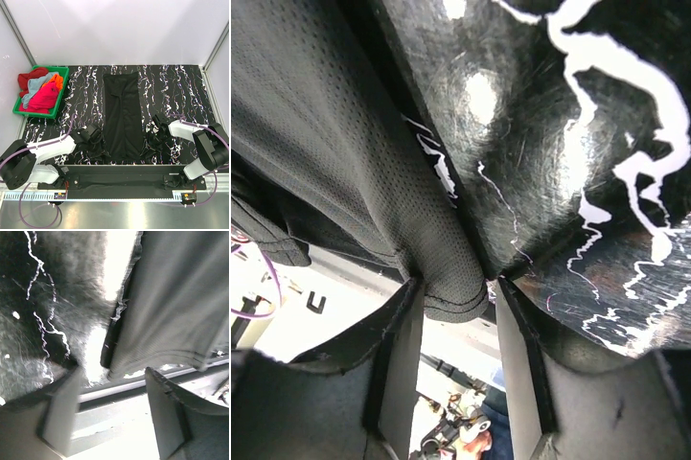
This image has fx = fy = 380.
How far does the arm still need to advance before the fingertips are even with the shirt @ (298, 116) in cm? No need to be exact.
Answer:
1cm
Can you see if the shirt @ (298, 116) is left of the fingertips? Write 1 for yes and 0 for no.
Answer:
1
